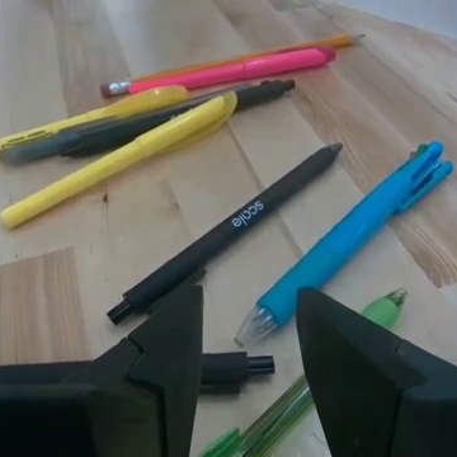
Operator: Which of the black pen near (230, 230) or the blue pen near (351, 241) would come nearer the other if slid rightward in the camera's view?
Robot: the black pen
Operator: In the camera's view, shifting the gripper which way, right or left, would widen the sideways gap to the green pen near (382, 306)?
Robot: left
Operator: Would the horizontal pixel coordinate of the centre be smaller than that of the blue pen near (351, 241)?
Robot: yes
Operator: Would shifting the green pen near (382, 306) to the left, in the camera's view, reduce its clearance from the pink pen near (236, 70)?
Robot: yes
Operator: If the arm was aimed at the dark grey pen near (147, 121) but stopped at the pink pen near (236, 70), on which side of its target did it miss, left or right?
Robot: right
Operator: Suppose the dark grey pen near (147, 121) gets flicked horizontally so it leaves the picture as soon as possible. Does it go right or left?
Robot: left
